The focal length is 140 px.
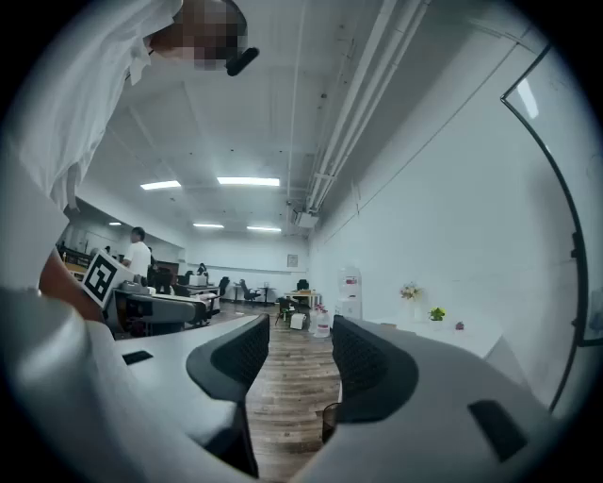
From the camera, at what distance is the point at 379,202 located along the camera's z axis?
1576mm

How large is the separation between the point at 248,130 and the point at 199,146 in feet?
4.000

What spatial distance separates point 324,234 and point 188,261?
593.8cm

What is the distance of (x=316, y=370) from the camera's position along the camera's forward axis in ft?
4.455

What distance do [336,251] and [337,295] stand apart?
91.6 cm

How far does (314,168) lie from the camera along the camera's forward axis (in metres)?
2.645

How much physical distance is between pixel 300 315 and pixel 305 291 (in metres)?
0.829

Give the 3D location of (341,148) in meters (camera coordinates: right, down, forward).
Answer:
(0.504, -1.270, 1.628)

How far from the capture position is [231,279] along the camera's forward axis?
545.5 cm

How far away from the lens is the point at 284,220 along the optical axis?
536.6cm

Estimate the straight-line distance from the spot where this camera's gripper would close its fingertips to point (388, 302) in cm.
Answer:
156.6

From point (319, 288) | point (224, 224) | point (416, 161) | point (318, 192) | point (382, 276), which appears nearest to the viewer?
point (416, 161)

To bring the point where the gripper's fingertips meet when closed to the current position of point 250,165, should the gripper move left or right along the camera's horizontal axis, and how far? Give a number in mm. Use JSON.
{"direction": "left", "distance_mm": 1260}

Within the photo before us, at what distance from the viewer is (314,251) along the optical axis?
17.211 feet

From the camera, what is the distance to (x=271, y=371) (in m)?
1.289

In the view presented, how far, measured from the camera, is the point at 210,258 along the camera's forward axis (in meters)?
5.453

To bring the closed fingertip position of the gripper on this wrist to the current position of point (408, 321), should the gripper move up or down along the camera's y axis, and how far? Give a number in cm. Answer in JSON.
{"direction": "down", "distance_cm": 54.6}

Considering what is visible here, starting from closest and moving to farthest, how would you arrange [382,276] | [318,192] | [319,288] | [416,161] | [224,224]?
[416,161], [382,276], [318,192], [319,288], [224,224]

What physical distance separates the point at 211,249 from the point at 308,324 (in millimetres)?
5089

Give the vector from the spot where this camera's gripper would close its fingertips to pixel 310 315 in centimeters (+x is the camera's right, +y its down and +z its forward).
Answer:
(15.3, 148.3, 272.4)

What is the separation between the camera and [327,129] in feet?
5.861

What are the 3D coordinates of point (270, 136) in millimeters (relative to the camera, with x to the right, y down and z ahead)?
(-635, -2090, 2301)

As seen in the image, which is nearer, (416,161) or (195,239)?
(416,161)

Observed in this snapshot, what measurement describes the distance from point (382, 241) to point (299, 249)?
15.877 ft

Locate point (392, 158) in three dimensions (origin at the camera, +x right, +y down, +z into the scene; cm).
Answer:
(100.3, -97.3, 128.8)

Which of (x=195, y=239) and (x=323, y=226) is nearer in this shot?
(x=323, y=226)

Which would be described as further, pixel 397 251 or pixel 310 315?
pixel 310 315
